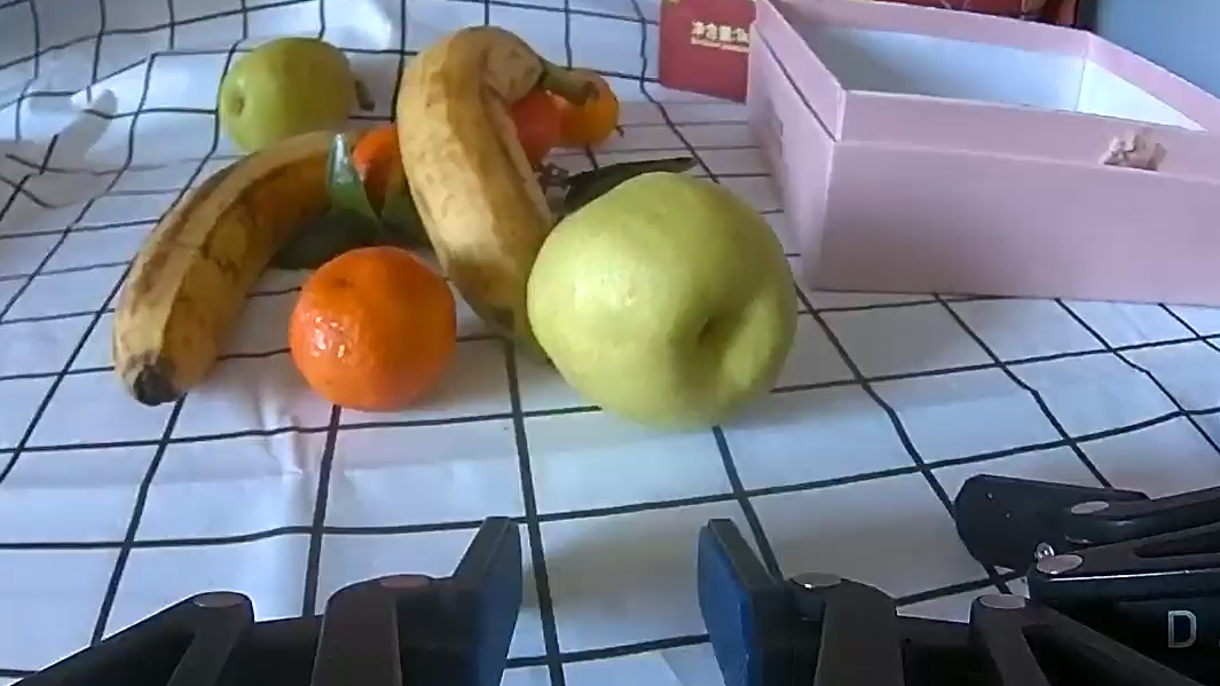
Operator: Of the green pear-like fruit near (x=660, y=300) and the banana near (x=189, y=280), which lies nearer to the camera?
Robot: the green pear-like fruit
Operator: How wide must the gripper open to fit around the green pear-like fruit near (x=660, y=300)? Use cm. A rough figure will do.
Robot: 6 cm
